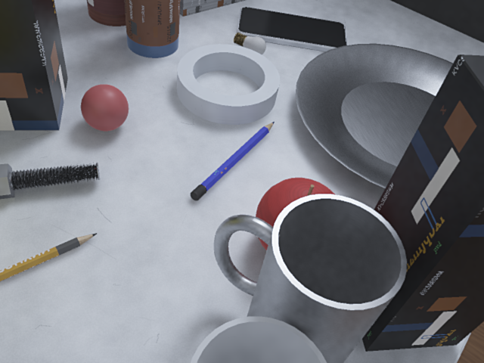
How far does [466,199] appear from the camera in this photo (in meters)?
0.222

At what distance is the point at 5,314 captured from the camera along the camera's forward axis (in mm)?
318

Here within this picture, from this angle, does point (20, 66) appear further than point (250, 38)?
No

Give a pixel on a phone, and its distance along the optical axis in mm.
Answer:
[291, 29], 598 mm

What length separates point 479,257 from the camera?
0.809 feet

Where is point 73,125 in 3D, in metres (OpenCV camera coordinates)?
(-0.159, -0.053, 0.445)

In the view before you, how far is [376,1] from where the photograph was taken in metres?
0.700

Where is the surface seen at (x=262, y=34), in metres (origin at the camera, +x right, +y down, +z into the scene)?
(0.025, -0.182, 0.581)

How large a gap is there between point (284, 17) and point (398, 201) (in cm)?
40.4

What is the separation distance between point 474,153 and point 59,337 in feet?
0.896

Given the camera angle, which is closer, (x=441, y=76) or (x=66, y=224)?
(x=66, y=224)

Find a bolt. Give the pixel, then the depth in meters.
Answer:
(43, 177), 0.379 meters

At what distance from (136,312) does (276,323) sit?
0.121 meters

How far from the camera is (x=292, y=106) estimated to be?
508 millimetres

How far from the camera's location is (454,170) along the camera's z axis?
23.2 cm

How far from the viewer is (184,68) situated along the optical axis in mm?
487

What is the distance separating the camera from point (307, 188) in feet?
1.129

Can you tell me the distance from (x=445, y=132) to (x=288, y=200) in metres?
0.126

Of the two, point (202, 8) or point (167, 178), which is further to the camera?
point (202, 8)
